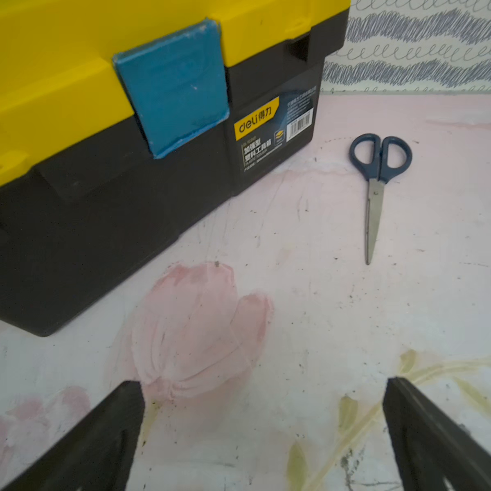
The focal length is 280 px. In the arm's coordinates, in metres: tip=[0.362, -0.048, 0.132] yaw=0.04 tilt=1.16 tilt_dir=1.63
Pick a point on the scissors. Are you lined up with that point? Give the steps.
Scissors: pixel (376, 171)
Where the gripper would land if lowered vertically: (270, 436)
Offset right in the picture ≈ 0.119 m
Offset up in the picture ≈ 0.221 m
Picture right, in the arm's axes = (cos(yaw), sin(yaw)) = (cos(0.04), sin(0.04)) = (0.999, 0.040)
Picture up, in the arm's axes = (-sin(yaw), cos(yaw)) = (-0.040, 0.999)
Move = offset right × picture right + offset up × picture up = 0.119 × (0.999, 0.040) + 0.221 × (-0.040, 0.999) = (0.110, 0.226) m
Goal = tip + move = (0.362, -0.048) + (0.110, 0.226) = (0.472, 0.178) m
Length of the move = √(0.110² + 0.226²) = 0.251 m
Lined up (within 0.02 m)? 0.251 ≥ 0.02, so no
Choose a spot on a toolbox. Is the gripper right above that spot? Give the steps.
Toolbox: pixel (73, 123)
Where the gripper would land if lowered vertically: (270, 436)
Offset right in the picture ≈ -0.094 m
Offset up in the picture ≈ 0.109 m
Picture right, in the arm's axes = (cos(yaw), sin(yaw)) = (cos(0.04), sin(0.04)) = (0.999, 0.040)
Picture up, in the arm's axes = (-sin(yaw), cos(yaw)) = (-0.040, 0.999)
Move = offset right × picture right + offset up × picture up = -0.094 × (0.999, 0.040) + 0.109 × (-0.040, 0.999) = (-0.098, 0.105) m
Goal = tip + move = (0.362, -0.048) + (-0.098, 0.105) = (0.264, 0.057) m
Length of the move = √((-0.098)² + 0.105²) = 0.144 m
Lined up (within 0.02 m)? 0.144 ≥ 0.02, so no
